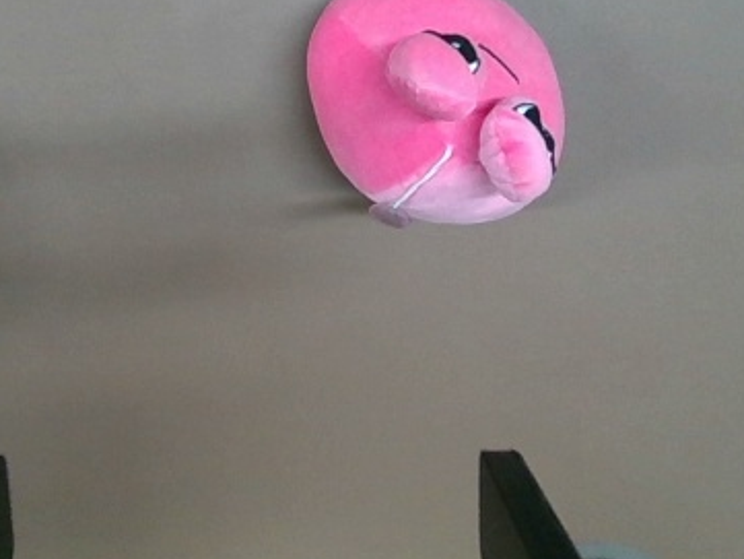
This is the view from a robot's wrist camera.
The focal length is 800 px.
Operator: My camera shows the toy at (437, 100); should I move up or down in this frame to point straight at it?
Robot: up
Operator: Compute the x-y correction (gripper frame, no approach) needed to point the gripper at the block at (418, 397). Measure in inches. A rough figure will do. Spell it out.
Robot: not in view
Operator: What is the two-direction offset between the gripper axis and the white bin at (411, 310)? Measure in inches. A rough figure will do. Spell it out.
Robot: not in view
